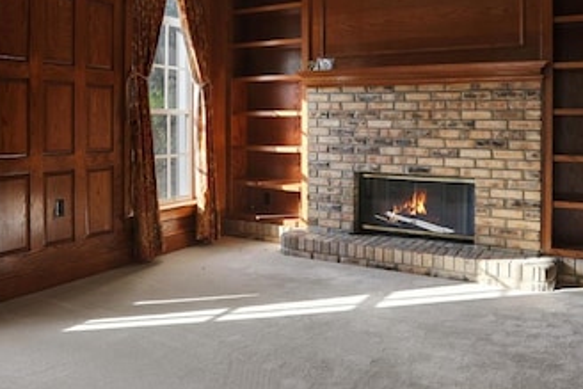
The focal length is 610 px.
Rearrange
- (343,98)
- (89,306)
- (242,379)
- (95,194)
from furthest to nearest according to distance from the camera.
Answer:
(343,98) > (95,194) > (89,306) > (242,379)

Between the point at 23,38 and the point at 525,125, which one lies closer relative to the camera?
the point at 23,38

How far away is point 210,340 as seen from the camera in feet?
11.2

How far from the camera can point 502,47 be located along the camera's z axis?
4.98 metres

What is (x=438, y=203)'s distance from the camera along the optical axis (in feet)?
17.7

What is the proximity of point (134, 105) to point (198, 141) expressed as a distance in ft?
3.38

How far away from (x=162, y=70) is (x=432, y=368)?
12.1ft

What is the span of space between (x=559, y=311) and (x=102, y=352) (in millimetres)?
2791

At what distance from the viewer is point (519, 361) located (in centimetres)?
327

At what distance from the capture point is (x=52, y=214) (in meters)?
4.24

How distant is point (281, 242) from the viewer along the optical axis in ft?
18.3

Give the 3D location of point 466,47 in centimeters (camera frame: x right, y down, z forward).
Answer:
(142, -122, 510)

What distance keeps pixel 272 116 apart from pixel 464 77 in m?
1.94

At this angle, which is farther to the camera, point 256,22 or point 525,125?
point 256,22

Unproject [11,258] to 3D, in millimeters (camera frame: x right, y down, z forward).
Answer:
(-1839, 419, 3926)

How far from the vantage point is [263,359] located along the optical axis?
3159 millimetres

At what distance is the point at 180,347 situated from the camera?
10.8 ft

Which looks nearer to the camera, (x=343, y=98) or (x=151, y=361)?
(x=151, y=361)

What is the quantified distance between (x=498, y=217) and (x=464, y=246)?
35 cm

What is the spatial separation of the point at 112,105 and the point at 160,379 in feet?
8.33

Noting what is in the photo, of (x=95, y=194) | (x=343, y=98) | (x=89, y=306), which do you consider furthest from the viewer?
(x=343, y=98)

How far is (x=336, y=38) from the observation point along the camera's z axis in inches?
220

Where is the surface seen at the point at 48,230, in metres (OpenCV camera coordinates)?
(-1.71, 0.25, 4.22)
